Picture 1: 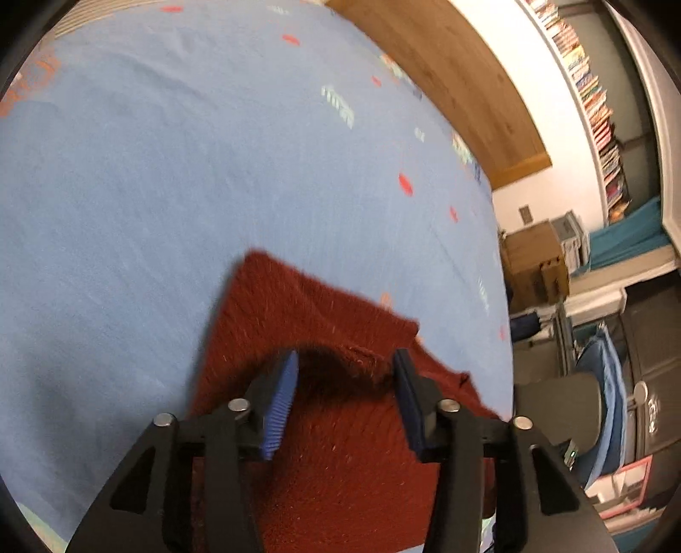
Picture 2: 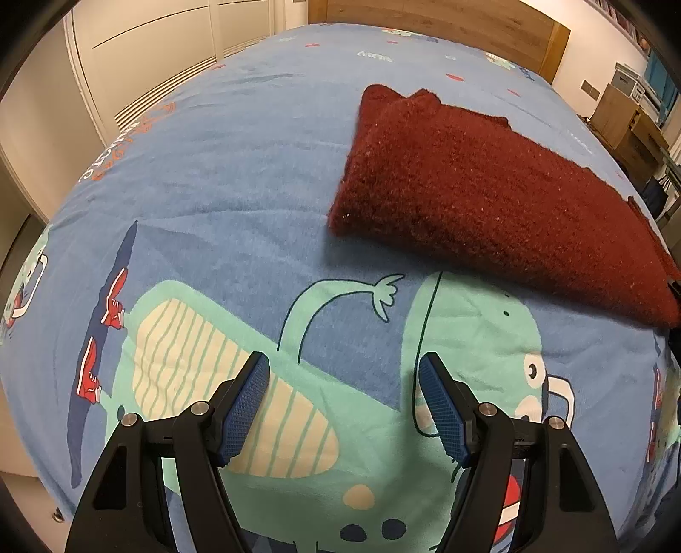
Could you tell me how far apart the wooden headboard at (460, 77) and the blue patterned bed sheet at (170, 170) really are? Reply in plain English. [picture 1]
Roughly 1.610 m.
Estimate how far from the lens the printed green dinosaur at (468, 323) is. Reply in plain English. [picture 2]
That's 0.142 m.
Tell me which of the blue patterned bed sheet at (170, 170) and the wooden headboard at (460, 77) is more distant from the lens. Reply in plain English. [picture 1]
The wooden headboard, by depth.
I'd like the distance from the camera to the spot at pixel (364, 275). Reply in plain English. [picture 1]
0.339 m from the camera.
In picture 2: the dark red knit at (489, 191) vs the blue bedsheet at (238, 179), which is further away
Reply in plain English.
the blue bedsheet
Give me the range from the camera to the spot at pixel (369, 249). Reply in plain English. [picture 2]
Its depth is about 0.161 m.
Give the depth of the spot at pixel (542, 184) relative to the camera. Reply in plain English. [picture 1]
Looks like 1.406 m.
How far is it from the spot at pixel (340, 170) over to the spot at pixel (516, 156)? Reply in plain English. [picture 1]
Approximately 1.640 m.
